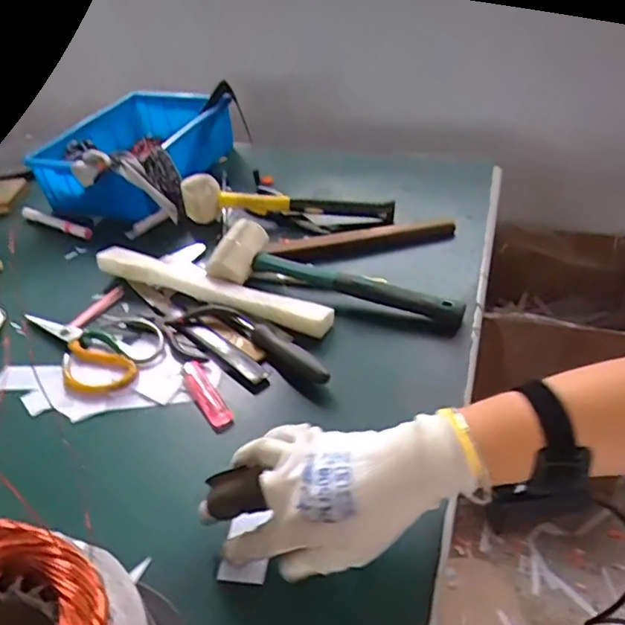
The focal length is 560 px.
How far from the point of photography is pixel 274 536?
367 millimetres

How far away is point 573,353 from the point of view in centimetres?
106.9

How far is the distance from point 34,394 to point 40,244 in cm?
31.2

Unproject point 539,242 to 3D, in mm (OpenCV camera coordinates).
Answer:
(528, -162, 1292)

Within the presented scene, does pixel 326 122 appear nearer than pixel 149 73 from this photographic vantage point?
Yes

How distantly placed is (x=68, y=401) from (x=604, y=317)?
49.19 inches

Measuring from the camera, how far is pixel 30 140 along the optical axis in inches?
42.79

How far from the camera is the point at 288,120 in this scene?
145.4cm

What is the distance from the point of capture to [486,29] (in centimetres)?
61.4

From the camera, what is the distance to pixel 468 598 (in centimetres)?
107.0

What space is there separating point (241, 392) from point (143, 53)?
1.344m

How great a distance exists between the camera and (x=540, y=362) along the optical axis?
110.2cm

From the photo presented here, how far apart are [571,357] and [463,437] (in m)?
0.835

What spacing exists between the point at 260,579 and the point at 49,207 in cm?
69.4

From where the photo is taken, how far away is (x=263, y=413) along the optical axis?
0.504 meters

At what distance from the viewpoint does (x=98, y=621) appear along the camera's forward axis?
0.232m

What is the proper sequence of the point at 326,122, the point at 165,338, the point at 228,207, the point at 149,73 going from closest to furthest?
the point at 165,338 → the point at 228,207 → the point at 326,122 → the point at 149,73

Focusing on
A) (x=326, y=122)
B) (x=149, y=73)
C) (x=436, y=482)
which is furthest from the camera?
(x=149, y=73)

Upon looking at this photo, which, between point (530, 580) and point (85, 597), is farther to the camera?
point (530, 580)

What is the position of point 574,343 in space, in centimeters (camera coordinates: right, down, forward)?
(49.3, 5.8, 104.9)

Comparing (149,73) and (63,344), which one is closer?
(63,344)

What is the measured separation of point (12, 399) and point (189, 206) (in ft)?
1.109

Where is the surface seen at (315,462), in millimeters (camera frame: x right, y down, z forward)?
(2, 99, 368)
